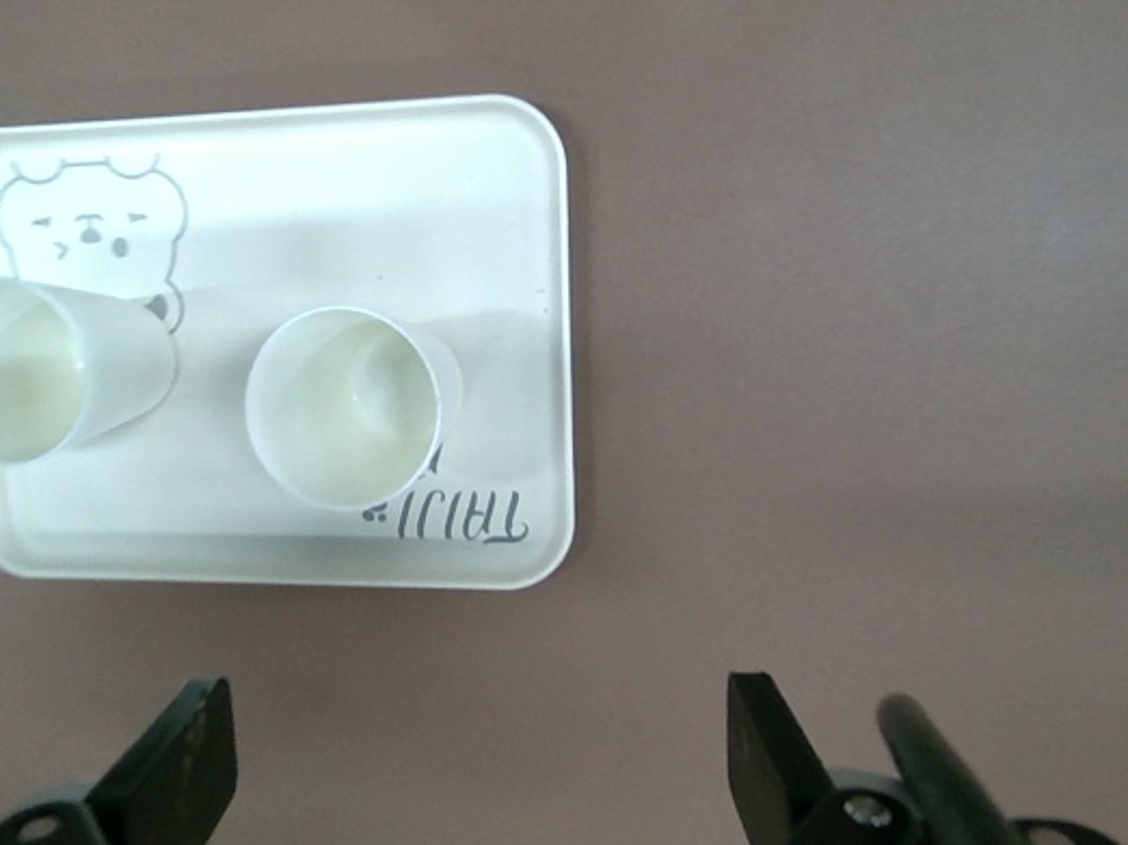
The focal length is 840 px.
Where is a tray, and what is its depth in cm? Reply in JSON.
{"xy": [422, 208], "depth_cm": 38.4}
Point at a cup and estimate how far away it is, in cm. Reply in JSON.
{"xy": [61, 385], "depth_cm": 35.9}
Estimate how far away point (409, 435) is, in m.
0.40
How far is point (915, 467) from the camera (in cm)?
36.5
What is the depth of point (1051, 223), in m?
0.35
